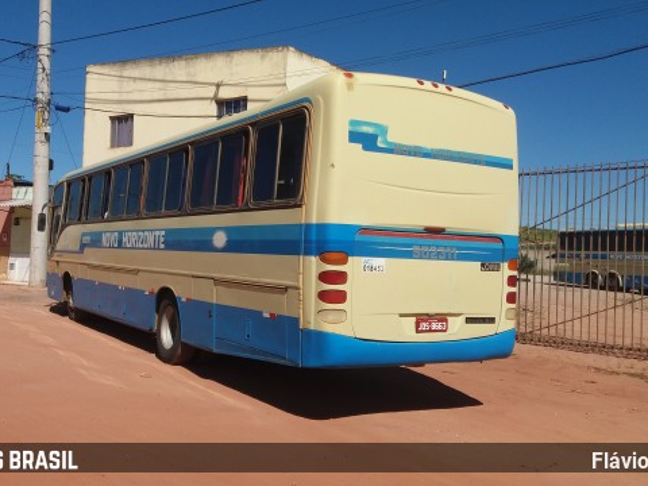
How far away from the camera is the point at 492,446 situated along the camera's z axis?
18.5ft

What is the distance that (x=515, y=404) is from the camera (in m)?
7.29

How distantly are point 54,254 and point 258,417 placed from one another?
9.78 metres

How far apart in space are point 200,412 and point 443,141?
368cm

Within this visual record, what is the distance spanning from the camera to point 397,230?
20.3ft

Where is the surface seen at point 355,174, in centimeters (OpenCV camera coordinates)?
(30, -64, 594)

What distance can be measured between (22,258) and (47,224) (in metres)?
13.1

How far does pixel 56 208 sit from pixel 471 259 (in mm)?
10754

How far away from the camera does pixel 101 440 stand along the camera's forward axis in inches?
206

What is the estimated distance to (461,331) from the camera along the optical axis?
6.60 m

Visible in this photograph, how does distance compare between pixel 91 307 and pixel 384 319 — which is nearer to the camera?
pixel 384 319

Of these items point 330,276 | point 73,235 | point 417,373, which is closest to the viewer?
point 330,276

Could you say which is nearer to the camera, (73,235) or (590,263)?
(590,263)

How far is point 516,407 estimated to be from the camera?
7169 mm

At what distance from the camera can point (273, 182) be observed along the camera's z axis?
6.55 meters

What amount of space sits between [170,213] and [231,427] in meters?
3.78

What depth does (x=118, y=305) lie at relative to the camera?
10.6m

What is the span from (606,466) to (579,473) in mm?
394

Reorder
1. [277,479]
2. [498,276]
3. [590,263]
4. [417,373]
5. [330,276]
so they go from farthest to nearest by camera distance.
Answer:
[590,263], [417,373], [498,276], [330,276], [277,479]

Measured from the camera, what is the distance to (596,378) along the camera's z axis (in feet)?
29.0

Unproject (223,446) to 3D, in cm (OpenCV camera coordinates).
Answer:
(-84, 170, 529)

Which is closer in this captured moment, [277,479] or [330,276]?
[277,479]

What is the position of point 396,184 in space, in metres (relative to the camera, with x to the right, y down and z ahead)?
(0.70, -0.57, 6.18)
